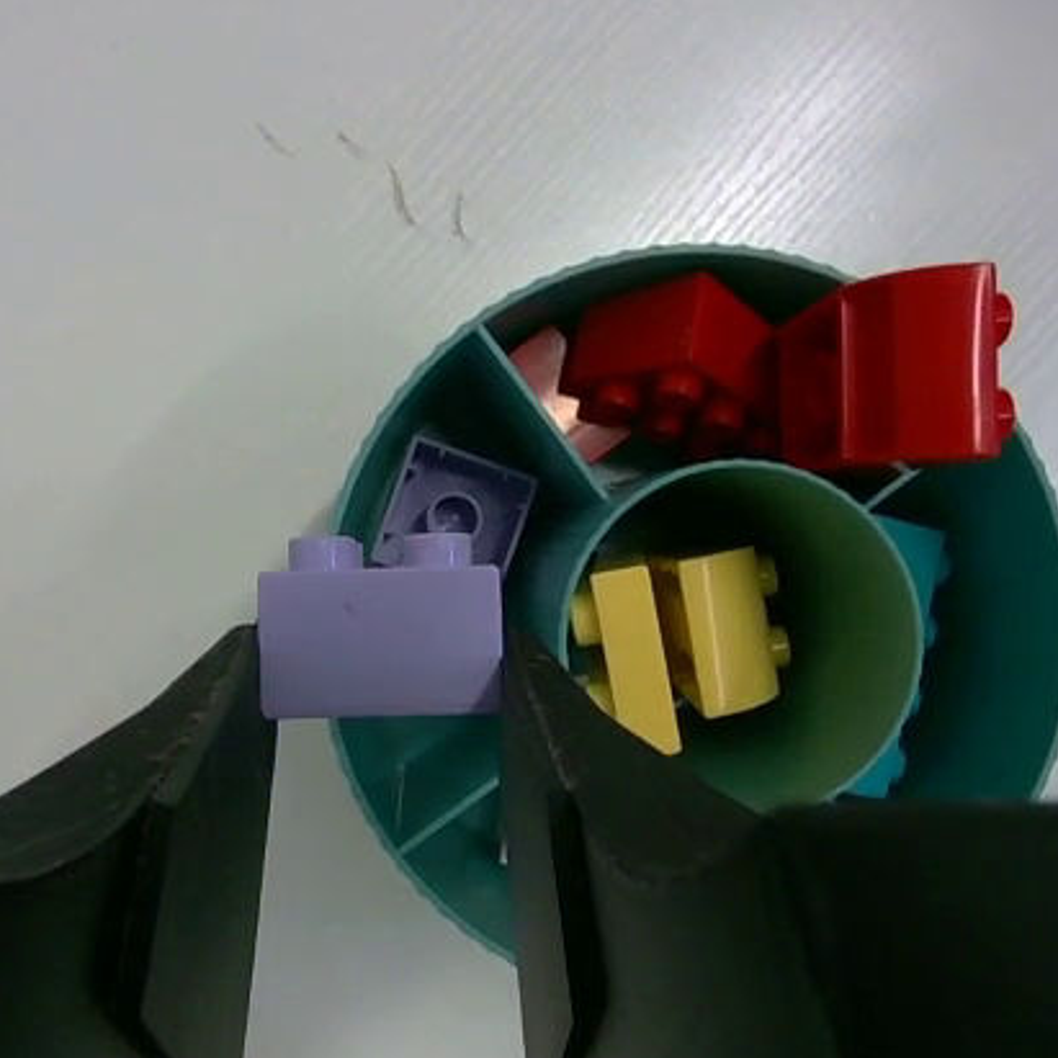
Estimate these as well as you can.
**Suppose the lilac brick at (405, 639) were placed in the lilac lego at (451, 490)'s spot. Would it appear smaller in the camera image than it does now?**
yes

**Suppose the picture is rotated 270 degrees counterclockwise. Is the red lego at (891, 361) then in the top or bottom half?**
bottom

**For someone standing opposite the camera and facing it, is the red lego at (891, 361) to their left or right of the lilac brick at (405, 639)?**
left

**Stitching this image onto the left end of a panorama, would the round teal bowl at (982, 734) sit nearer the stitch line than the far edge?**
yes

